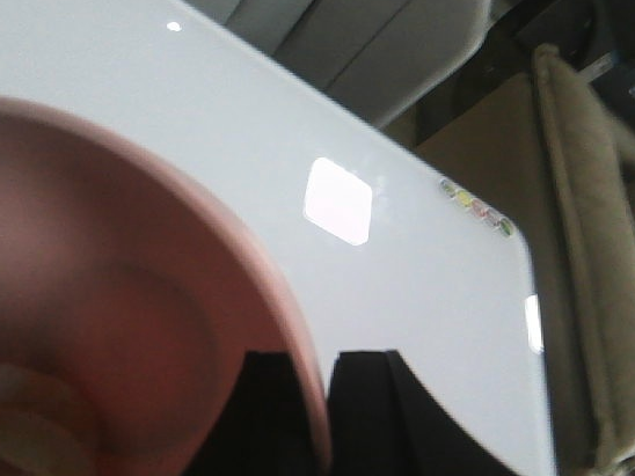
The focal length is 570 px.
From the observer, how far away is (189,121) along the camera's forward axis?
1.667ft

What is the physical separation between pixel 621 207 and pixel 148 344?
1247 millimetres

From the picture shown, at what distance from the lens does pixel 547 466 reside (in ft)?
1.990

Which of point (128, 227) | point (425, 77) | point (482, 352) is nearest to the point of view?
point (128, 227)

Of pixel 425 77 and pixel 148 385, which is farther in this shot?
pixel 425 77

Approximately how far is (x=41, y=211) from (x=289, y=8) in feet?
3.118

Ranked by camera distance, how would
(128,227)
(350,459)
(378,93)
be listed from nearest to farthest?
(350,459), (128,227), (378,93)

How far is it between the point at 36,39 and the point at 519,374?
1.893 feet

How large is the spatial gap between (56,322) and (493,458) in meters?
0.140

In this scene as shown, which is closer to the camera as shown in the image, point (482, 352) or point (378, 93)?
point (482, 352)

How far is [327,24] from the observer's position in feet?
3.435

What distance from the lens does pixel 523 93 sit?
1.482 m

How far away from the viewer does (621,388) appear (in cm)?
95.4

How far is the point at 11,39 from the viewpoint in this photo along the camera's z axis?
43.3 centimetres

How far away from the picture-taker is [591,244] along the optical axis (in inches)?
44.76

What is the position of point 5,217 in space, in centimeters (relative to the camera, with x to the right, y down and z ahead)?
(-8.5, -0.6, 15.6)

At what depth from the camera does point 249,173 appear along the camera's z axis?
526 millimetres

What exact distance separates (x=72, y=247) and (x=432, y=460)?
12.5 centimetres

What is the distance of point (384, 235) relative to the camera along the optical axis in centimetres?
60.8

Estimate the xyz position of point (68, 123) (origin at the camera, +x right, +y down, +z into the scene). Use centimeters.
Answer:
(-6.1, -2.8, 14.1)

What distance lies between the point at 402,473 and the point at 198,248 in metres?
0.090

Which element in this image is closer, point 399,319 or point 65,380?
point 65,380

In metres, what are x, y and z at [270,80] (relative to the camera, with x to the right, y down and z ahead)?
(-0.050, -0.166, 0.603)
